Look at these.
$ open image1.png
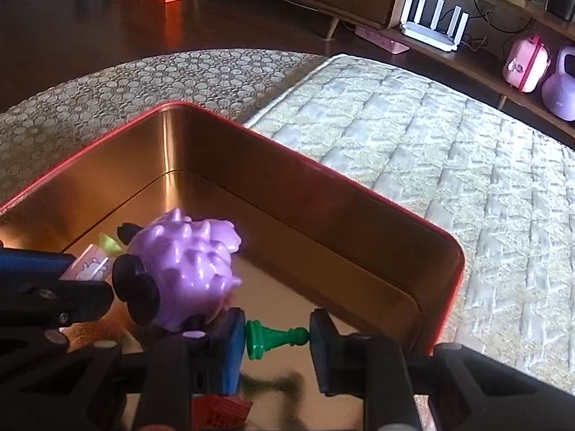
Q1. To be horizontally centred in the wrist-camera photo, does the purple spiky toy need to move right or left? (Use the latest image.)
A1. right

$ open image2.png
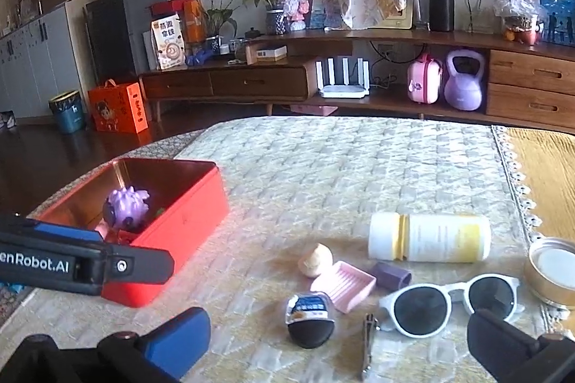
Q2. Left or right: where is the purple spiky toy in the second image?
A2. left

